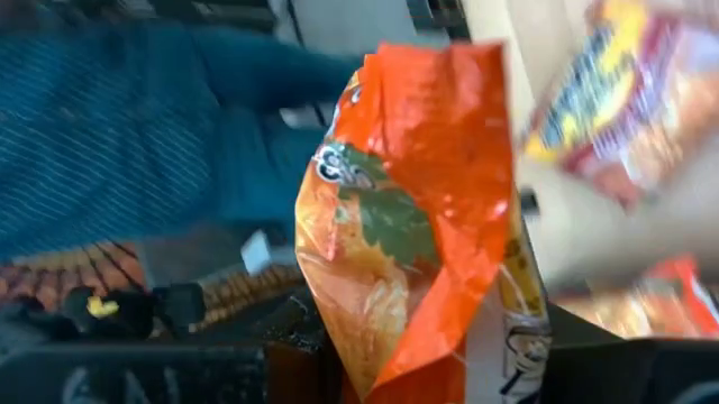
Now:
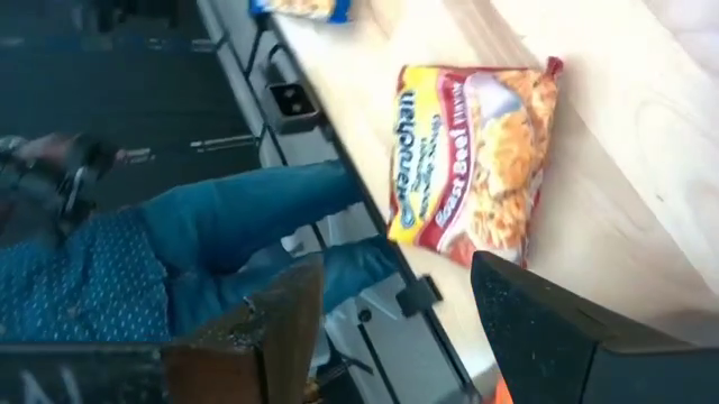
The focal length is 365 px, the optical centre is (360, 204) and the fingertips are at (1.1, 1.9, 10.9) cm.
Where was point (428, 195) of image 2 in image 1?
[590, 121]
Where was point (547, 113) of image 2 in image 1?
out of view
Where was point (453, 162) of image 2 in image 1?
[633, 95]
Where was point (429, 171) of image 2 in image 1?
[601, 99]
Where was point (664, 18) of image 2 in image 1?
out of view
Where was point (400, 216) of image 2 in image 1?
[543, 134]
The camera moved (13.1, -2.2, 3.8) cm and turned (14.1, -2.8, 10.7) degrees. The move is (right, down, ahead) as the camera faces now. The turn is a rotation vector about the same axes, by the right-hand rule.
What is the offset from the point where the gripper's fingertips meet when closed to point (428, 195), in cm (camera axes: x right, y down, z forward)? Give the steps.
Match in image 1: (590, 121)
Lens distortion: small
Without the rotation = (590, 121) rotated by (-14.1, 2.8, -10.7) degrees = (595, 168)
Shift in x = 595 - 428 = 167 px
Pixels from centre = 595 - 360 = 235 px
Depth = (focal length * move right - pixels from centre * move ahead) / shift = (365 * 13.1 - 235 * 3.8) / 167 = (4781.5 - 893) / 167 = 3888.5 / 167 = 23.3 cm
Right of the camera = (x - centre x) * depth / focal length = (428 - 360) * 23.3 / 365 = 4.3 cm
Down from the camera = (y - centre y) * depth / focal length = (195 - 204) * 23.3 / 365 = -0.6 cm
Offset = (right, down, depth) - fingertips = (4.3, -0.6, 23.3) - (1.1, 1.9, 10.9) = (3.2, -2.5, 12.4) cm
Would closing now pinch that exact spot? no
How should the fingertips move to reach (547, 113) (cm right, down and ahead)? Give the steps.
Match in image 1: out of view, so can't triangulate
Depth: about 17.5 cm
Right of the camera = (x - centre x) * depth / focal length = (547 - 360) * 17.5 / 365 = 9.0 cm
Down from the camera = (y - centre y) * depth / focal length = (113 - 204) * 17.5 / 365 = -4.4 cm
Offset = (right, down, depth) - fingertips = (9.0, -4.4, 17.5) - (1.1, 1.9, 10.9) = (7.9, -6.3, 6.6) cm
Would closing now pinch that exact spot? no
